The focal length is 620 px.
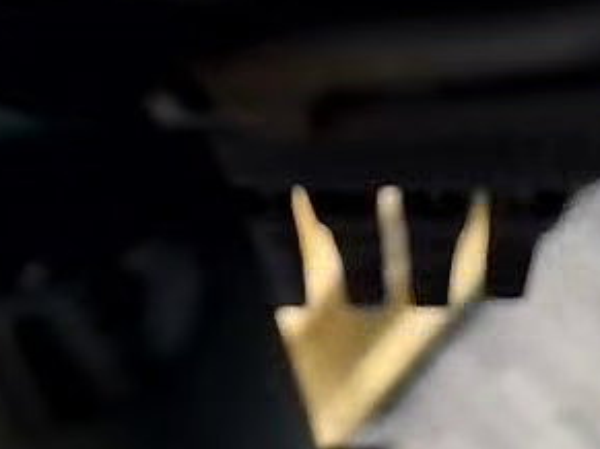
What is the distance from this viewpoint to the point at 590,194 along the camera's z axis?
600 mm

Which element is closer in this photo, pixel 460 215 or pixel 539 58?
pixel 539 58

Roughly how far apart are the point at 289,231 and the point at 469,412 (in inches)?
22.81

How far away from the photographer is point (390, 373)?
2.001ft

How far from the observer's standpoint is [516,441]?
1.941 feet

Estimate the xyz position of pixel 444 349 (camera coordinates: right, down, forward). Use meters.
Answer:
(0.162, 0.139, 0.676)

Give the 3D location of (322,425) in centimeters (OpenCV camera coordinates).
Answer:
(2.2, 21.0, 63.8)

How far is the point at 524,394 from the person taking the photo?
1.957ft

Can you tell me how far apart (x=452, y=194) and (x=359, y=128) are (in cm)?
4.1

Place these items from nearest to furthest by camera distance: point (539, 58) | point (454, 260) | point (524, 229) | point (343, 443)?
point (539, 58), point (524, 229), point (454, 260), point (343, 443)

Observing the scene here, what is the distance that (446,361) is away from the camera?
670mm

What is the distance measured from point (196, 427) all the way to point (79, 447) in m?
0.011

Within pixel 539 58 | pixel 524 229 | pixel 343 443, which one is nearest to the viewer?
pixel 539 58

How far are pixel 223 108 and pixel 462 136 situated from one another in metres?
0.024

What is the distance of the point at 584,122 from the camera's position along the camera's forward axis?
0.062 meters

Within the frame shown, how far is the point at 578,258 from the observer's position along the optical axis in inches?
23.33

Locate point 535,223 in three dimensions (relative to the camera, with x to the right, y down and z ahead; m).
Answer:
(0.040, -0.001, 0.103)

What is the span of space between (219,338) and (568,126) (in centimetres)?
4.3

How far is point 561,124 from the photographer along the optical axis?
62 mm

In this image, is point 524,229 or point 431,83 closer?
point 431,83

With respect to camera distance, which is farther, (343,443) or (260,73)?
(343,443)

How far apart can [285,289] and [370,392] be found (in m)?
0.505

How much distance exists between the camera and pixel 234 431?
0.231 ft
